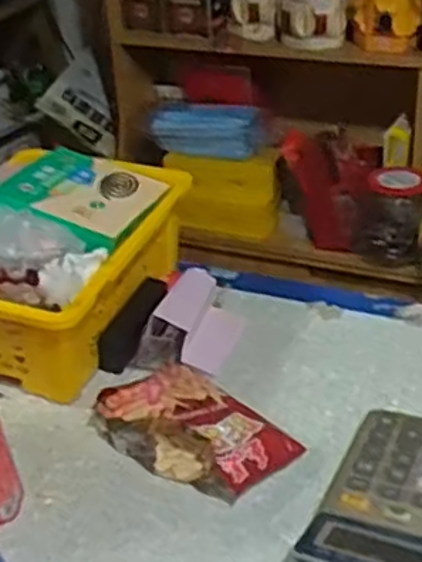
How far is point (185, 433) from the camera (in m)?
0.66
